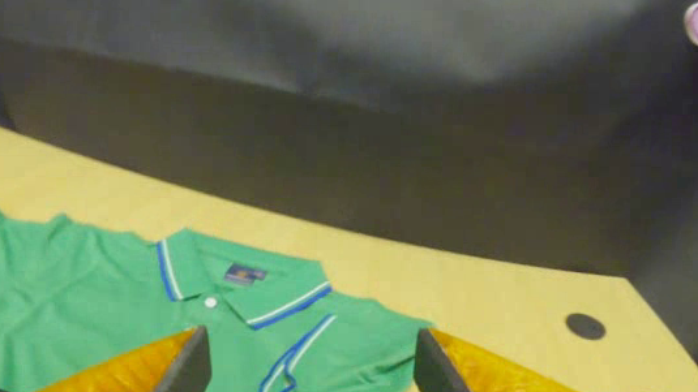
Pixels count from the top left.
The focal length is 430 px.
1. Which of these two is further from the camera: pixel (544, 340), pixel (480, 138)?
pixel (480, 138)
2. Who is nearer to the camera, pixel (312, 106) or pixel (343, 311)?
pixel (343, 311)
3. What's the depth to pixel (191, 280)? Round it.
about 0.35 metres
